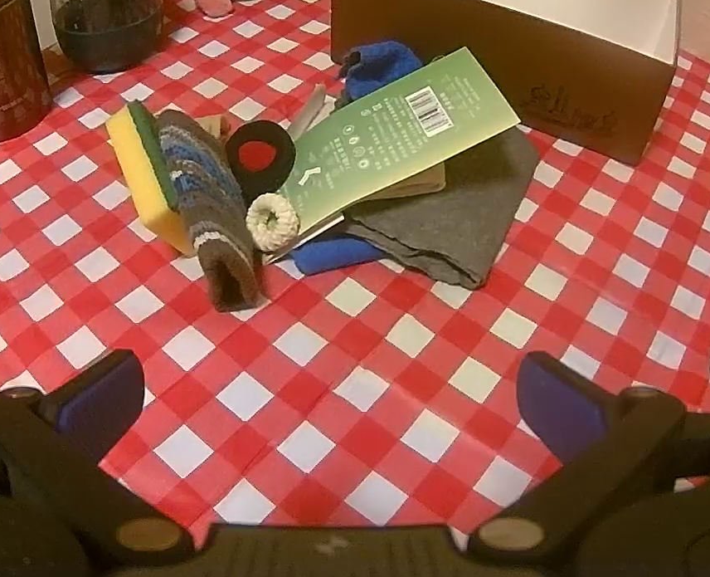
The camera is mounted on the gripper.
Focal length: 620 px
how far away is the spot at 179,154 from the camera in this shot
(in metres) 0.404
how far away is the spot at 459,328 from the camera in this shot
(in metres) 0.435
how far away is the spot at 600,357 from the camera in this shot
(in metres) 0.422
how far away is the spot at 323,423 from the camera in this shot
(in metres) 0.385
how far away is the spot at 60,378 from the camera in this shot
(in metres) 0.385
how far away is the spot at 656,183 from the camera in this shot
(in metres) 0.535
